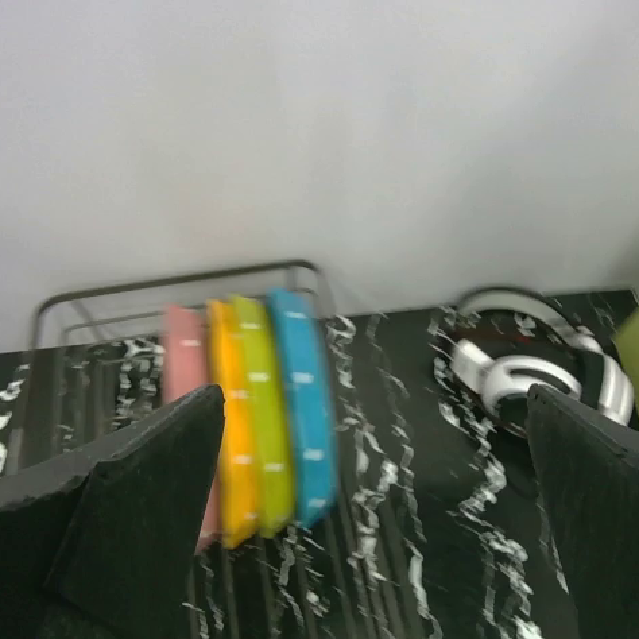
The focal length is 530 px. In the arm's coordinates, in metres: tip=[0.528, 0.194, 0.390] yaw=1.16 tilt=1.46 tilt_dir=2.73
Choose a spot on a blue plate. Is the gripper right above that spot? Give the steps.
Blue plate: at (294, 324)
Going straight down, the gripper lands at: (347, 589)
Error right in the image ≈ -0.046 m
Error up in the image ≈ 0.145 m
Image right, in the arm's axes = (cos(yaw), sin(yaw)) = (cos(1.16), sin(1.16)) = (0.399, 0.917)
Image up, in the arm's axes = (-sin(yaw), cos(yaw)) = (-0.917, 0.399)
Move = error right × image right + error up × image up = -0.046 × (0.399, 0.917) + 0.145 × (-0.917, 0.399) = (-0.151, 0.016) m
New position = tip + move = (0.528, 0.194) + (-0.151, 0.016) = (0.377, 0.210) m
Distance to move = √((-0.151)² + 0.016²) = 0.152 m
Lined up (within 0.02 m)? 0.152 ≥ 0.02, so no
